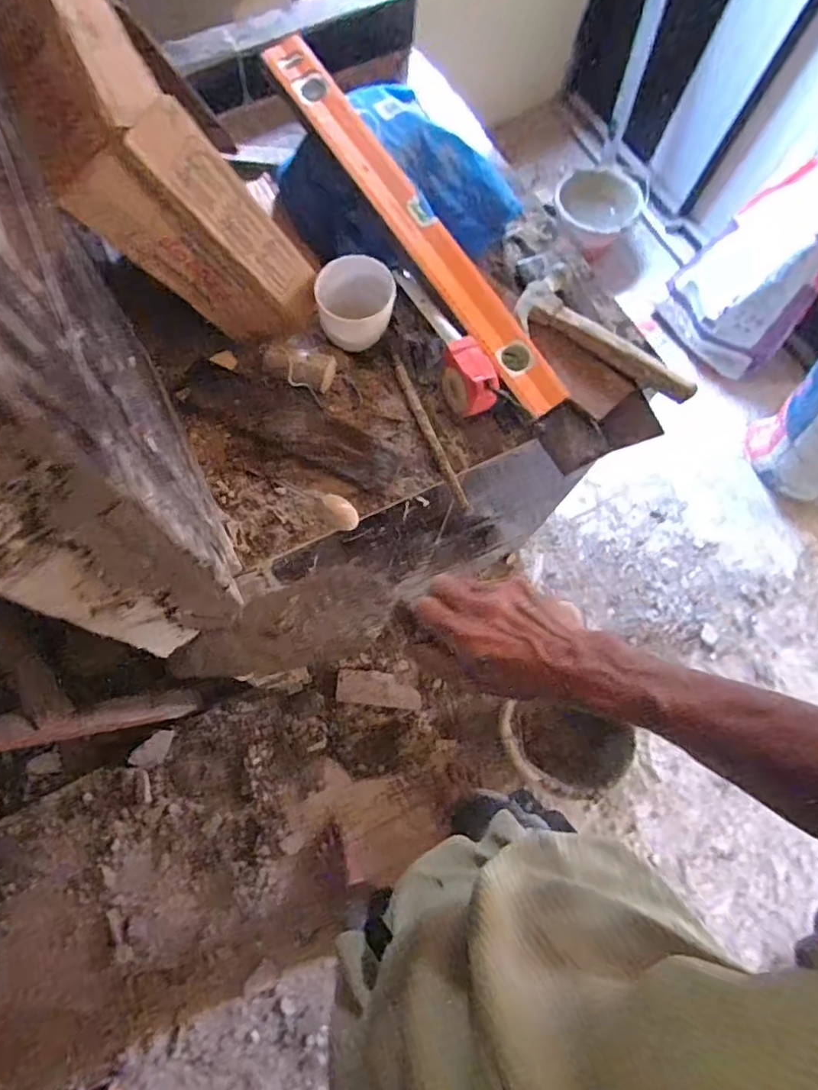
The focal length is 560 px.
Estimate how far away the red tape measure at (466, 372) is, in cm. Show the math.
Opposite edges: (467, 336), (467, 418)
True span ≈ 9.9 cm
Span in pixels = 418 − 336 = 82 px
Depth = focal length × true span ÷ span in pixels = 560 × 9.9 ÷ 82 = 67.6 cm
